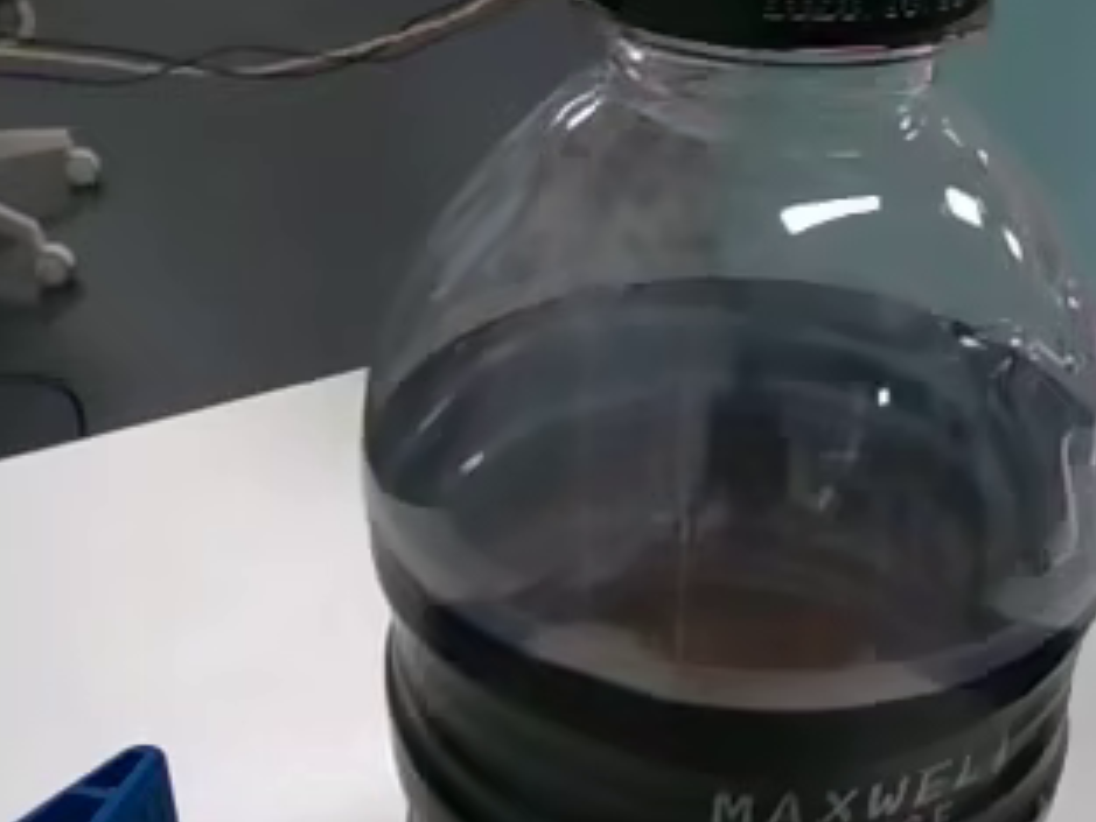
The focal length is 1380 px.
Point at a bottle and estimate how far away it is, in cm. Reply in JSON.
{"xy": [744, 515], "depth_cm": 9.7}
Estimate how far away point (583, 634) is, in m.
0.10
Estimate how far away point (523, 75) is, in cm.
302.8
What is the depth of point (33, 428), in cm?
172.9
